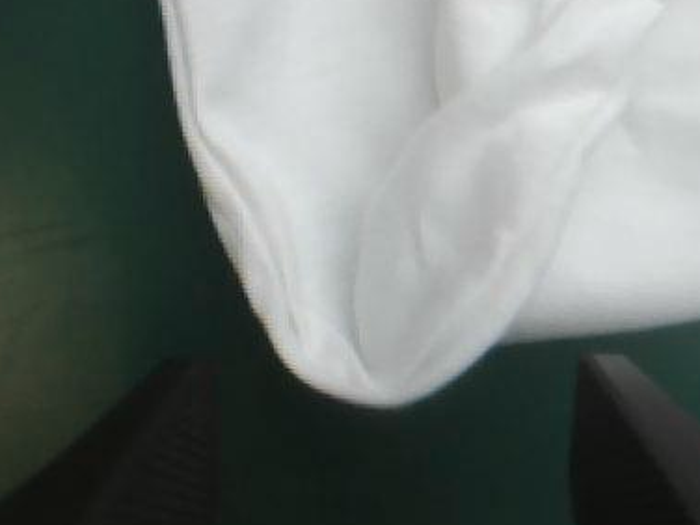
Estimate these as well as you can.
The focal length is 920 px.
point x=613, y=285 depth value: 0.145 m
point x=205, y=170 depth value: 0.141 m
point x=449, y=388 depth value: 0.152 m
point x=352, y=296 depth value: 0.145 m
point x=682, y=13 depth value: 0.142 m
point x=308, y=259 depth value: 0.143 m
